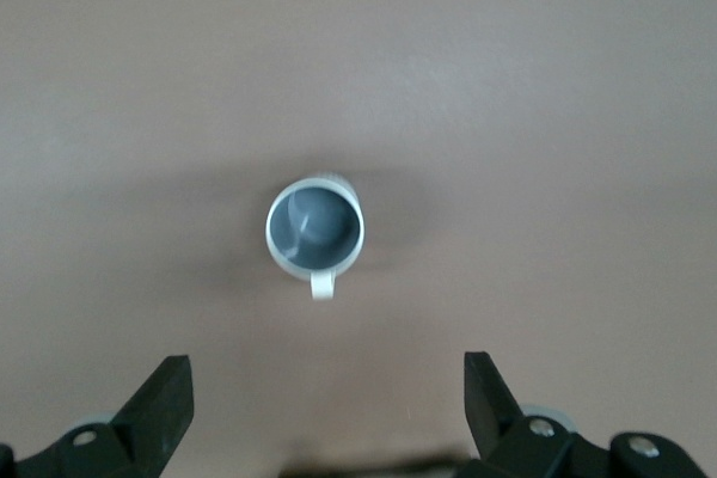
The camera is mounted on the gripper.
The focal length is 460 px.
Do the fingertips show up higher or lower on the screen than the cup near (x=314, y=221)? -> lower
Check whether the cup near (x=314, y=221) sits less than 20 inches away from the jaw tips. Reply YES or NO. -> YES
